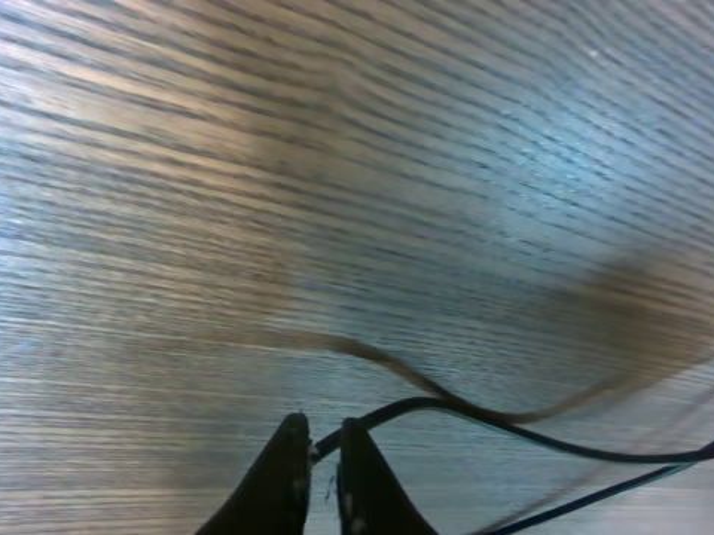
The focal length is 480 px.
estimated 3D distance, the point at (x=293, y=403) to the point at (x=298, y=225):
5.0 cm
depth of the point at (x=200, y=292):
9.7 cm
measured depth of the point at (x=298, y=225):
9.6 cm
